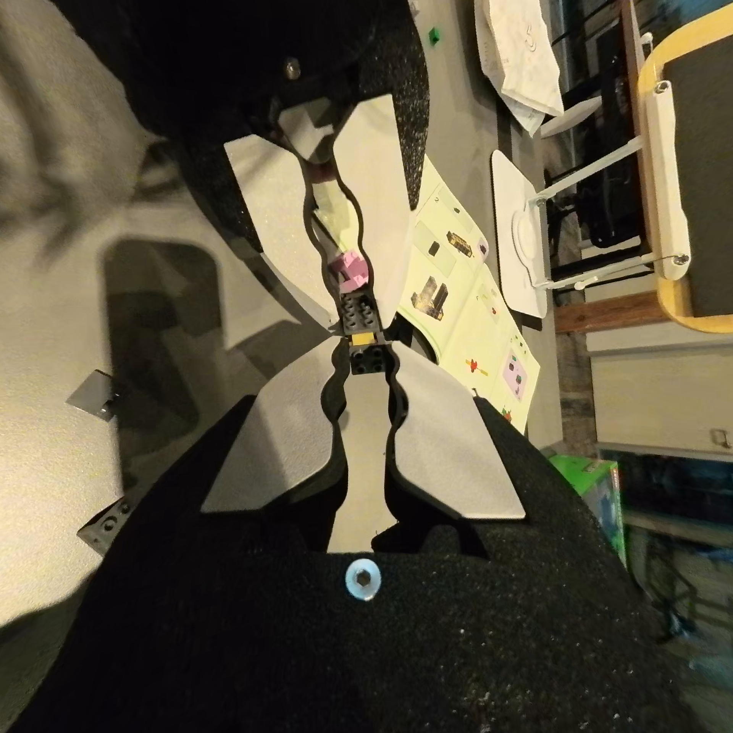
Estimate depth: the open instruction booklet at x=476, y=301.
35.6 centimetres.
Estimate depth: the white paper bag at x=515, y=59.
38.9 centimetres.
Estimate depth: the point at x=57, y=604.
11.9 centimetres.
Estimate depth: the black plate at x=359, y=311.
15.0 centimetres.
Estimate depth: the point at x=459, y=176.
36.0 centimetres.
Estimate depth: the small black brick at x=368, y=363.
13.8 centimetres.
